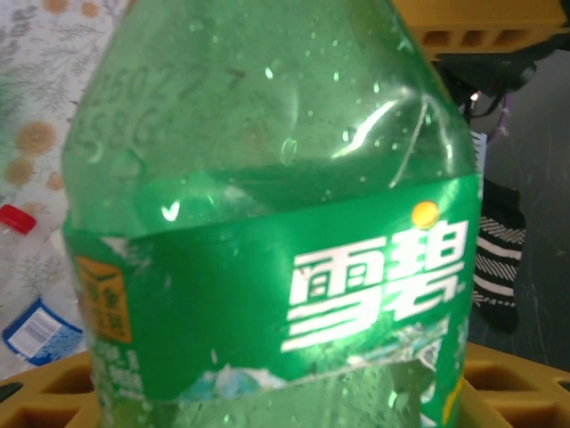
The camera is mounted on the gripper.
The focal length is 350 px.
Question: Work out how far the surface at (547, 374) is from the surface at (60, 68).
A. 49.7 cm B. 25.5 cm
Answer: A

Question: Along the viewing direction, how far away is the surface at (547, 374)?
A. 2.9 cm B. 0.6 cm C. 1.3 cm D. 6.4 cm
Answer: D

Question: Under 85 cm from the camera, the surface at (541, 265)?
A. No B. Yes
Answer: B

